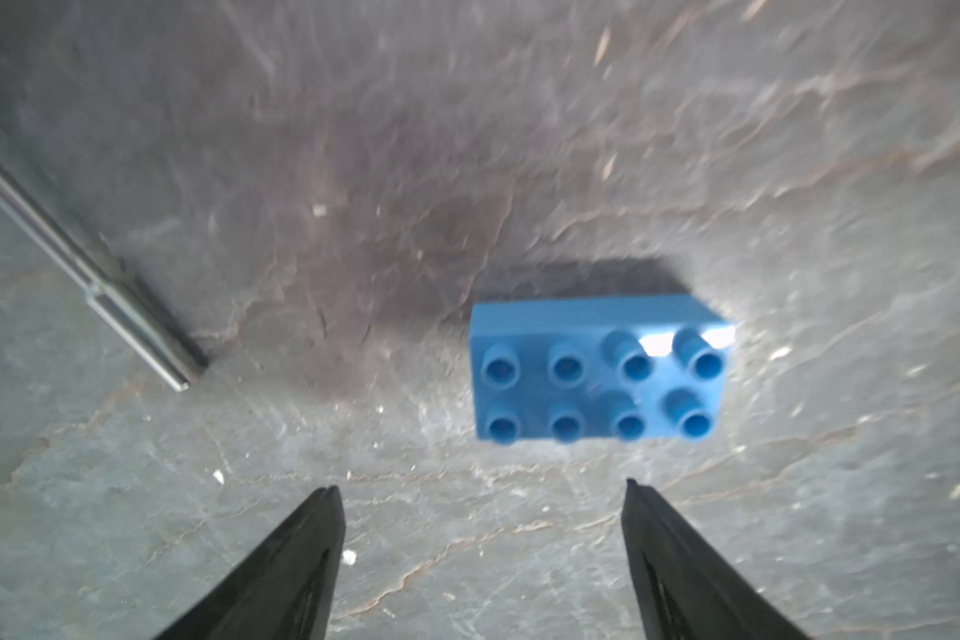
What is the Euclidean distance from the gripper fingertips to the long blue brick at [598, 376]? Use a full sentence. The long blue brick at [598, 376] lies roughly 4.7 centimetres from the fingertips.
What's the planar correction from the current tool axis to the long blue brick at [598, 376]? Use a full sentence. The sideways and vertical offset from the gripper's axis to the long blue brick at [598, 376] is 3.0 centimetres to the right and 3.4 centimetres up.
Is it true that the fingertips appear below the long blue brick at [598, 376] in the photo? Yes.
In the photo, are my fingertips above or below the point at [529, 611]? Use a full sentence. The fingertips appear above the point at [529, 611] in the photo.
